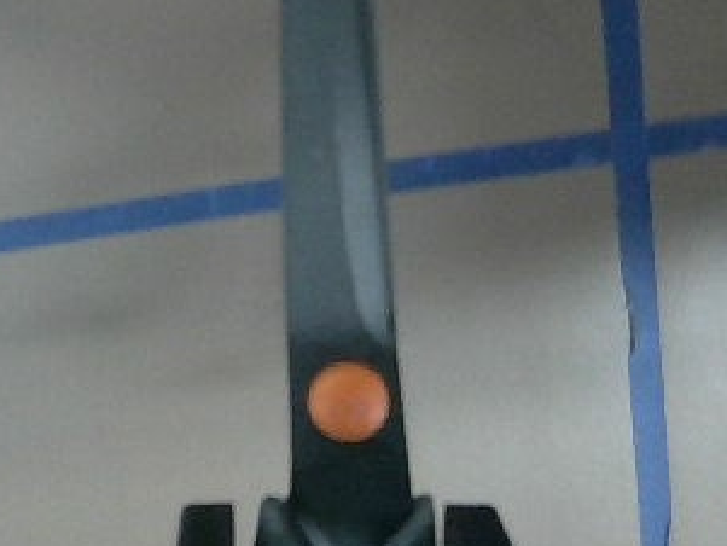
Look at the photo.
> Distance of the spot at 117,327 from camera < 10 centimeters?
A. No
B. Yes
A
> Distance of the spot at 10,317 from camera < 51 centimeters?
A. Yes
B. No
A
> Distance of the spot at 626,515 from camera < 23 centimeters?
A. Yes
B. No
B
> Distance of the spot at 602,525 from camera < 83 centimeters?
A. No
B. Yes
B
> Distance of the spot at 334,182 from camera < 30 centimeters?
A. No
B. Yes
B
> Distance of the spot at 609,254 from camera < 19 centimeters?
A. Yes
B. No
B
